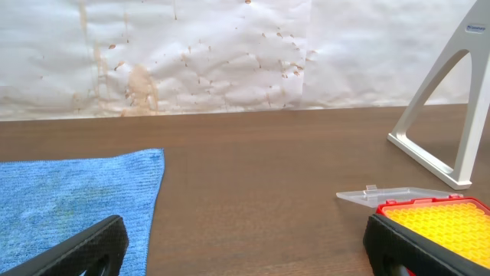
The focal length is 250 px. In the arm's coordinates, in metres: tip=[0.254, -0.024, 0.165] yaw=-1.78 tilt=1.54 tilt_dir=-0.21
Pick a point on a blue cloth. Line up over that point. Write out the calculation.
Blue cloth: at (60, 195)
Where the gripper would land: below the picture
Offset right in the picture ≈ -0.262 m
Offset up in the picture ≈ 0.184 m
Picture right, in the arm's axes = (cos(yaw), sin(yaw)) = (cos(-1.78), sin(-1.78)) = (-0.208, -0.978)
Picture up, in the arm's axes = (-sin(yaw), cos(yaw)) = (0.978, -0.208)
Move = offset right · picture right + offset up · picture up = -0.262 · (-0.208, -0.978) + 0.184 · (0.978, -0.208) = (0.234, 0.218) m
Target = tip + move = (0.254, -0.024) + (0.234, 0.218) = (0.488, 0.194) m
Length of the move = √(0.234² + 0.218²) = 0.320 m
Already lined up (within 0.02 m)? 0.320 ≥ 0.02, so no
